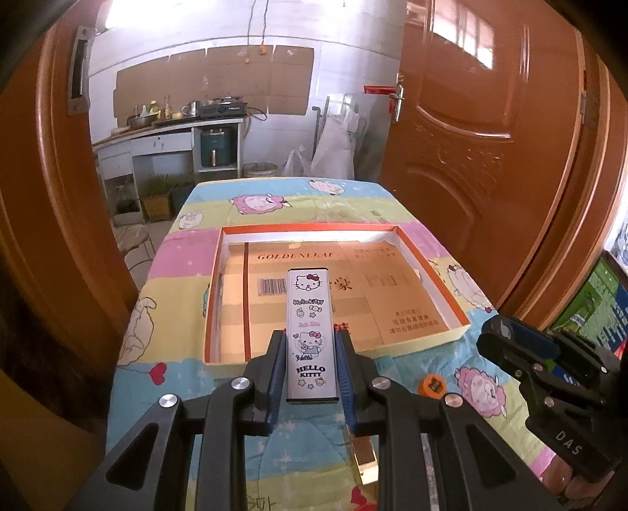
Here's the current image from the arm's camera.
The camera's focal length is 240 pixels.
Which is nearest the camera out of the Hello Kitty case at (311,334) and the cardboard-lined tray at (397,230)? Answer: the Hello Kitty case
What's the distance to point (392,168) from the camera position (millimetres)? Answer: 989 millimeters
Tell me how far it is between the Hello Kitty case at (311,334) and point (165,329). Use millimetres. Answer: 205 millimeters
camera to point (186,161) distance pls
Use millimetres. Answer: 1566 millimeters
How far from the camera would you say point (321,293) is (millimetres)? Answer: 133 millimeters
What's the distance to point (263,414) from the camera position (millimetres)? Answer: 69 millimeters
Could you check which is nearer to the camera, point (165,329) or point (397,251)? Answer: point (165,329)
